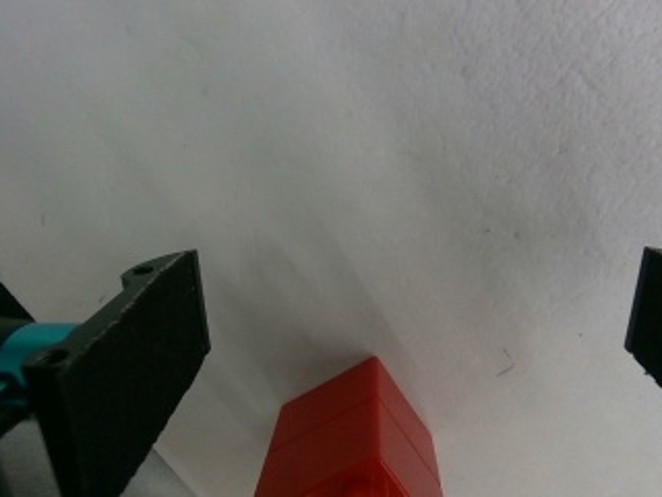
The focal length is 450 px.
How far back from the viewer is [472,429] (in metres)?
0.12

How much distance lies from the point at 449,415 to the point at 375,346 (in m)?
0.03

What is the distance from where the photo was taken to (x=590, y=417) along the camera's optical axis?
0.12 m

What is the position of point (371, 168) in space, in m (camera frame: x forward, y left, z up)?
(0.107, -0.010, 0.019)

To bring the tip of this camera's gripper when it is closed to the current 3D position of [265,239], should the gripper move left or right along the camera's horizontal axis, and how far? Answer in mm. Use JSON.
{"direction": "left", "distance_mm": 34}

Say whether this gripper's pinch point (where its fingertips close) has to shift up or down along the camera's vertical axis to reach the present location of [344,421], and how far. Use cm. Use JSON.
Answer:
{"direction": "down", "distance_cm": 3.2}

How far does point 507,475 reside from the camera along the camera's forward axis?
12.7cm

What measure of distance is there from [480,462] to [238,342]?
7.7 cm

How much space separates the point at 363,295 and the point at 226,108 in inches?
2.17

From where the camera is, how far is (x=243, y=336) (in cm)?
12.0

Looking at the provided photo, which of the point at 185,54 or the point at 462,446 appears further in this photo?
the point at 462,446

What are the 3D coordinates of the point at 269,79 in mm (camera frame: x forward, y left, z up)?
(103, 14, 38)

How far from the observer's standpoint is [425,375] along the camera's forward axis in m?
0.12

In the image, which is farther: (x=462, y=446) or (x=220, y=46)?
(x=462, y=446)

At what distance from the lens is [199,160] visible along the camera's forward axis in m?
0.11

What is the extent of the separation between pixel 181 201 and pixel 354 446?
69mm

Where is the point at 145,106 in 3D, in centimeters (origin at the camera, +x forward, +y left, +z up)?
(10.6, 4.2, 3.2)

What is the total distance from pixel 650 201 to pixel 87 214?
5.44 inches

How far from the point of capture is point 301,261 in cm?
11.3

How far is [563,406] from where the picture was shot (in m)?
0.12

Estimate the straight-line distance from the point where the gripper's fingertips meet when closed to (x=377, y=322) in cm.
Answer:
1.5

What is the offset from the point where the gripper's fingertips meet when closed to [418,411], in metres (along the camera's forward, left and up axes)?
(0.012, -0.006, -0.039)

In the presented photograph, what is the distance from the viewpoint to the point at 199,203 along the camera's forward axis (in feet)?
0.36

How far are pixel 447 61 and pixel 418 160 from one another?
0.075 feet
